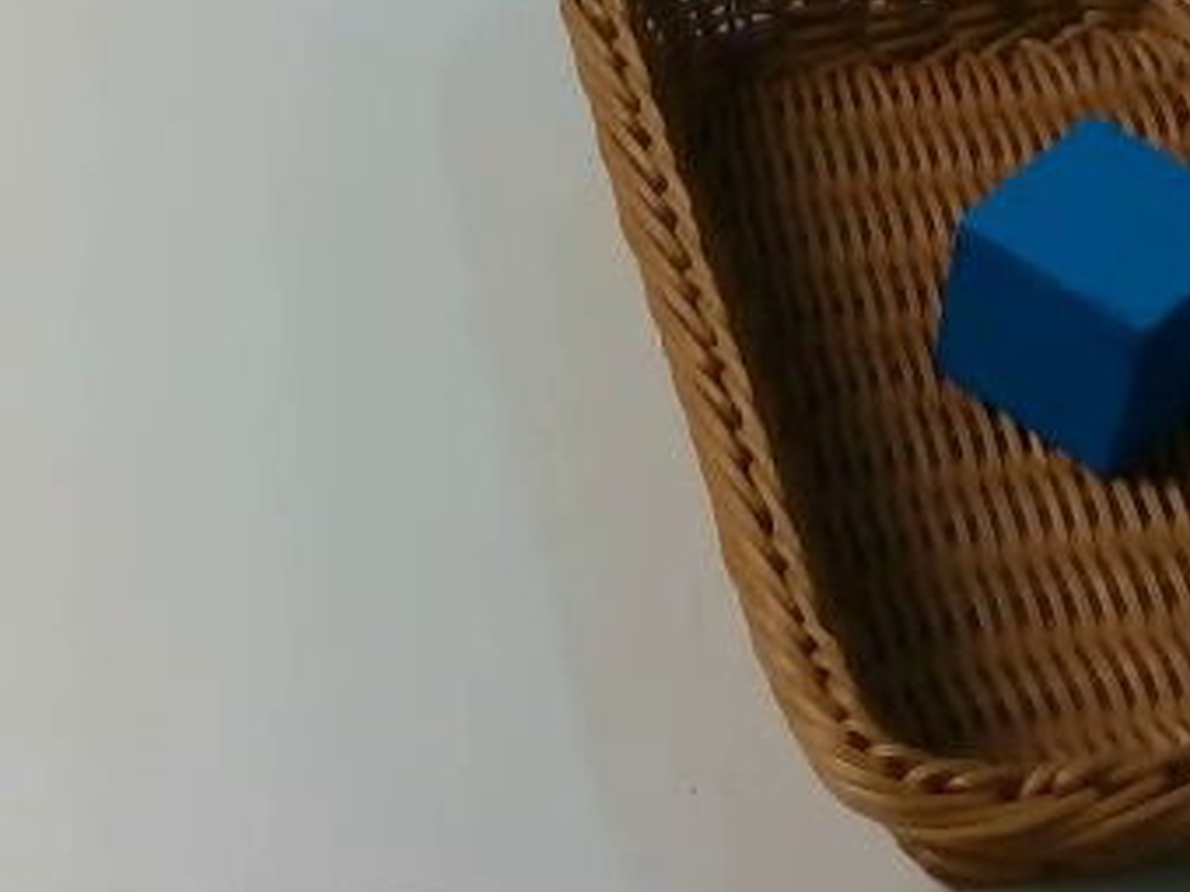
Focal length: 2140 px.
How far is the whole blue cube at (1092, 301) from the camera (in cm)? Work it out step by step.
Real span ≈ 6.7 cm
Endpoints: (1025, 422), (1172, 160)
Apparent span = sqrt((1172 - 1025)^2 + (422 - 160)^2) = 300 px
Distance from the camera = focal length * real span / apparent span = 2140 * 6.7 / 300 = 47.8 cm
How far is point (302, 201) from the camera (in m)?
0.574
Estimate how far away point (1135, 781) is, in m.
0.379
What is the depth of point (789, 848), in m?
0.449
